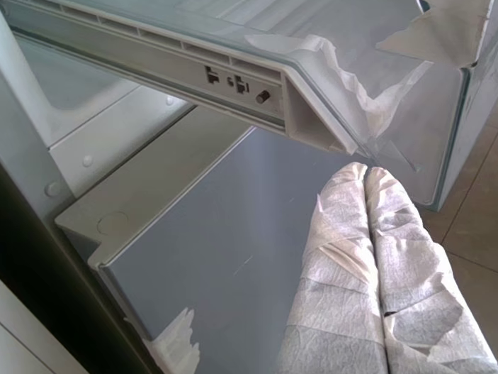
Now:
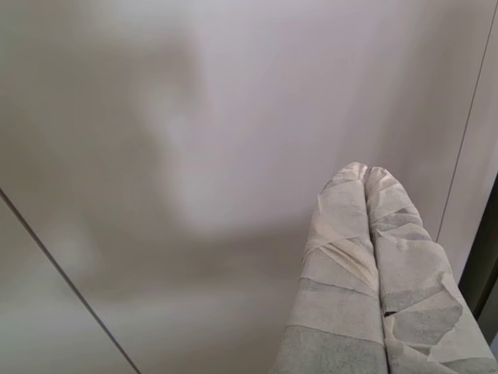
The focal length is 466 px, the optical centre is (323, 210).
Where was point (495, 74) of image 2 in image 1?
hidden
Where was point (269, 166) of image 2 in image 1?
hidden
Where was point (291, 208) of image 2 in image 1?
hidden
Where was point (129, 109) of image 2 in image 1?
out of view
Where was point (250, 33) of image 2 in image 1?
out of view
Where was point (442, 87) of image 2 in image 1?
hidden
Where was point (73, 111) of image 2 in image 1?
out of view
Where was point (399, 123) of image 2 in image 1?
hidden
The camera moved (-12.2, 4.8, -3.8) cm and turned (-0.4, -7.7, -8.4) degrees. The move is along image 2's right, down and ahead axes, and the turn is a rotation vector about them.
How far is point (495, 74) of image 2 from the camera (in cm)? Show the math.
In image 1: hidden, so can't triangulate
Depth by eye ~ 47.1 cm
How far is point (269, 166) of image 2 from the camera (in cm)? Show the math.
In image 1: hidden, so can't triangulate
Depth by eye ~ 45.9 cm
